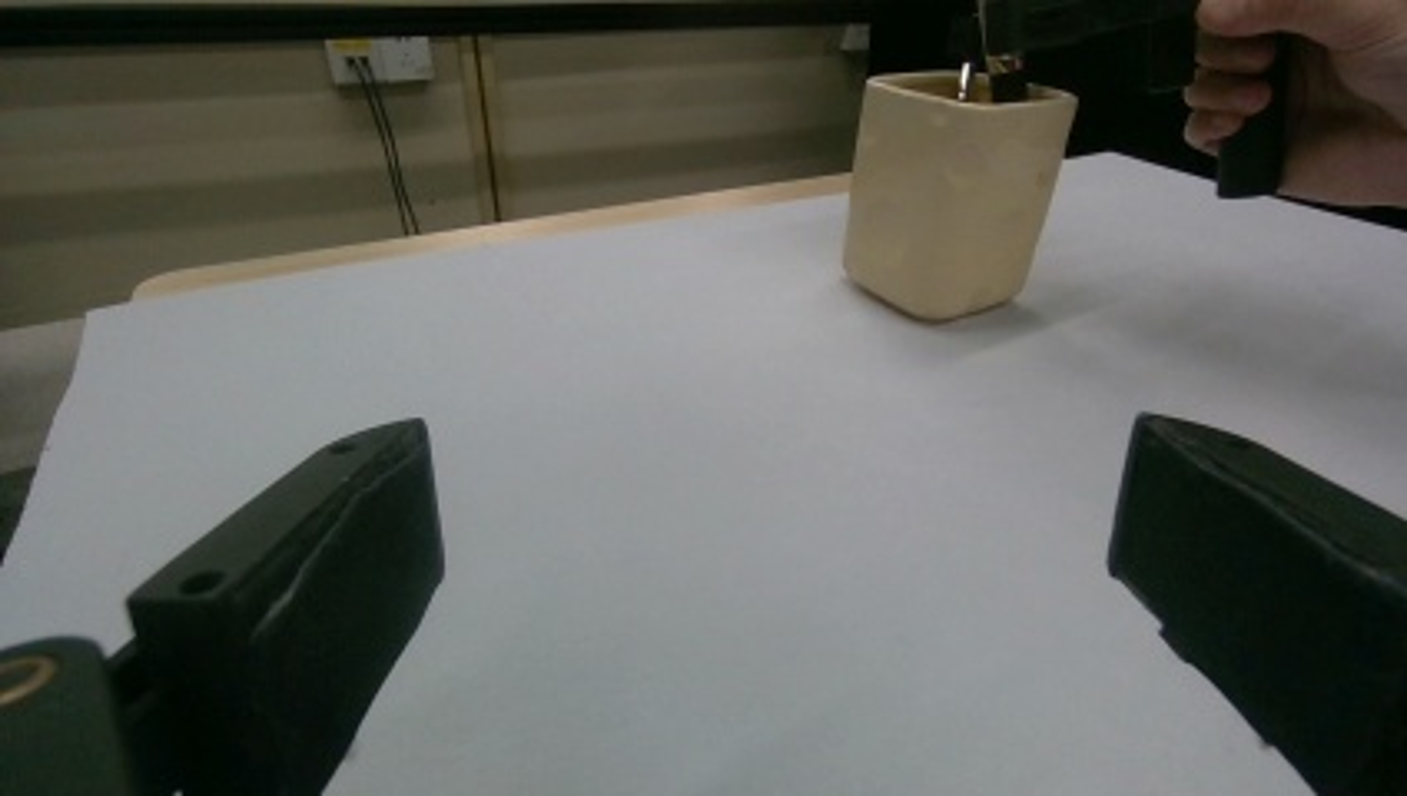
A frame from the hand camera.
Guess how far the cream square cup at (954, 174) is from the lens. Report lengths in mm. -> It's about 322 millimeters away.
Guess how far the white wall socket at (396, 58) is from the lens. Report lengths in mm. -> It's about 1269 millimeters away.
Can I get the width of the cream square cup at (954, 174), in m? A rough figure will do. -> Best guess: 0.10 meters.
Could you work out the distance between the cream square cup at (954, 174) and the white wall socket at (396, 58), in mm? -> 1256 millimeters
